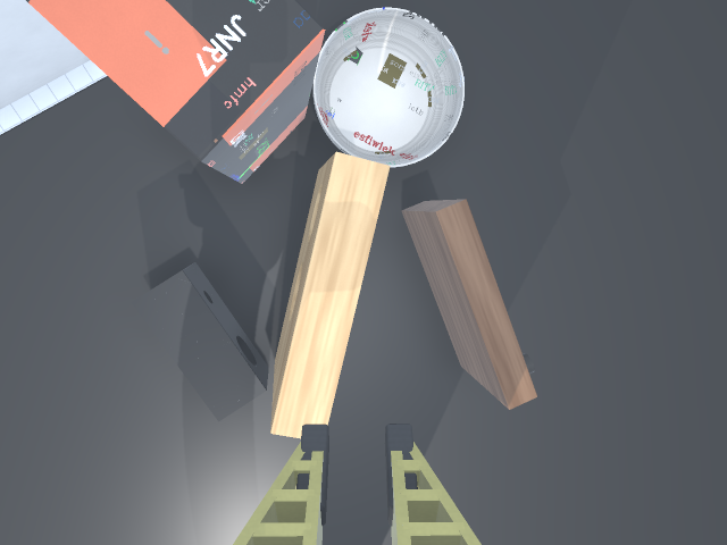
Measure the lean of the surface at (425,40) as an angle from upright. 14 deg.
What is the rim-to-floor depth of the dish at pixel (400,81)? 2 inches.
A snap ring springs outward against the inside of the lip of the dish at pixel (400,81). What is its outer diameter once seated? 4 inches.
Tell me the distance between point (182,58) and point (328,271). 5 inches.
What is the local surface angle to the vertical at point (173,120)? 90 deg.
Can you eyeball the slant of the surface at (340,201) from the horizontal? 0 deg.
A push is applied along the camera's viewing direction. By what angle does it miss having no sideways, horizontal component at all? 11 deg.
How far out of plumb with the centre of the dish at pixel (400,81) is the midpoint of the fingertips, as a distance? 6 inches.
